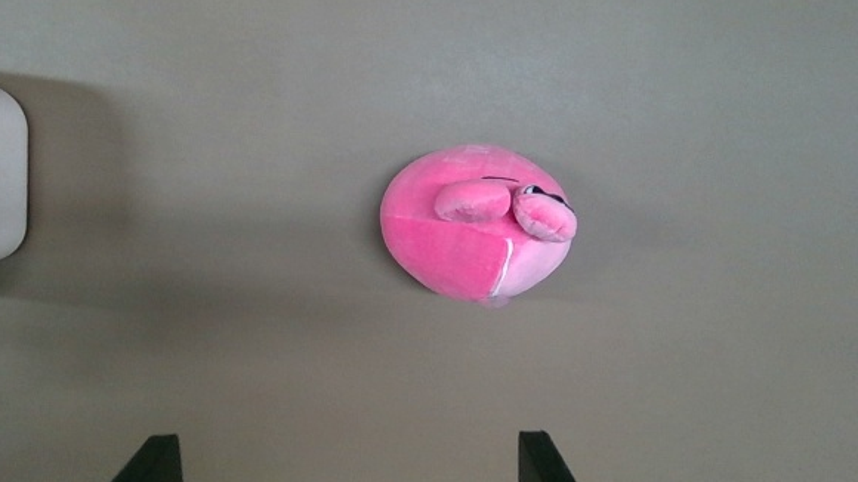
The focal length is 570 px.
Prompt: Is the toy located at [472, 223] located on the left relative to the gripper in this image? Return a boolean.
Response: false

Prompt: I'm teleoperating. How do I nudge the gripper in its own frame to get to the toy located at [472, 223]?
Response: 8.7 cm right, 3.1 cm up, 33.7 cm forward

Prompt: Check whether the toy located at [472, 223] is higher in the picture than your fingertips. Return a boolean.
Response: true

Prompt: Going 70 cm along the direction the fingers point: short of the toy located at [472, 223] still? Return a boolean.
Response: false

